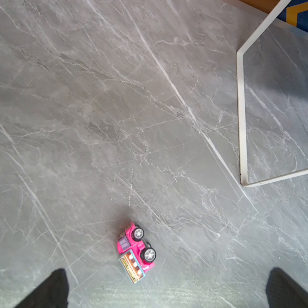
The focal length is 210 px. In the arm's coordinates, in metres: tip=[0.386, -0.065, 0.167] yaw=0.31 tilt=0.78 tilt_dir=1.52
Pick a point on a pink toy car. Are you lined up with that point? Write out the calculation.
Pink toy car: pixel (136, 252)
Going straight down, the gripper lands at: (125, 246)
Gap right in the image ≈ 0.012 m
Gap up in the image ≈ -0.006 m
Image right, in the arm's axes = (cos(yaw), sin(yaw)) = (cos(0.31), sin(0.31)) = (0.952, 0.305)
Image up, in the arm's axes = (-sin(yaw), cos(yaw)) = (-0.305, 0.952)
Move = gap right * image right + gap up * image up = 0.012 * (0.952, 0.305) + (-0.006) * (-0.305, 0.952) = (0.013, -0.002) m
Goal = tip + move = (0.386, -0.065) + (0.013, -0.002) = (0.399, -0.067) m
Length of the move = sqrt(0.013^2 + (-0.002)^2) = 0.013 m
Lined up (within 0.02 m)? 0.013 < 0.02, so yes
